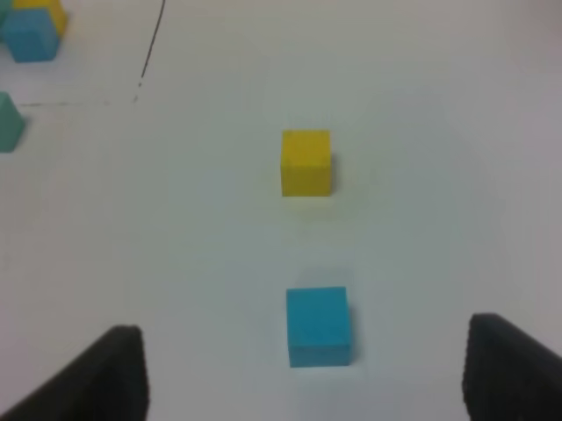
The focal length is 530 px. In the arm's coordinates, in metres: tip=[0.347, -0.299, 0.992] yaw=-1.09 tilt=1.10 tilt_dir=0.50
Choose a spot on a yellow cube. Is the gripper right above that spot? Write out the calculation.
Yellow cube: pixel (305, 163)
Spot straight below the gripper: below the image
Error right in the image ≈ 0.020 m
Error up in the image ≈ 0.249 m
Image right, in the arm's axes = (cos(yaw), sin(yaw)) = (cos(-1.09), sin(-1.09)) = (0.462, -0.887)
Image up, in the arm's axes = (-sin(yaw), cos(yaw)) = (0.887, 0.462)
Move = error right · image right + error up · image up = 0.020 · (0.462, -0.887) + 0.249 · (0.887, 0.462) = (0.230, 0.097) m
Goal = tip + move = (0.347, -0.299) + (0.230, 0.097) = (0.577, -0.202) m
Distance to move = √(0.230² + 0.097²) = 0.250 m
Lined up (within 0.02 m)? 0.250 ≥ 0.02, so no
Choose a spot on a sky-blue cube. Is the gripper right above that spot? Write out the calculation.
Sky-blue cube: pixel (317, 325)
Spot straight below the gripper: below the image
Error right in the image ≈ 0.022 m
Error up in the image ≈ 0.109 m
Image right, in the arm's axes = (cos(yaw), sin(yaw)) = (cos(-1.09), sin(-1.09)) = (0.462, -0.887)
Image up, in the arm's axes = (-sin(yaw), cos(yaw)) = (0.887, 0.462)
Move = error right · image right + error up · image up = 0.022 · (0.462, -0.887) + 0.109 · (0.887, 0.462) = (0.107, 0.031) m
Goal = tip + move = (0.347, -0.299) + (0.107, 0.031) = (0.454, -0.268) m
Distance to move = √(0.107² + 0.031²) = 0.111 m
Lined up (within 0.02 m)? 0.111 ≥ 0.02, so no
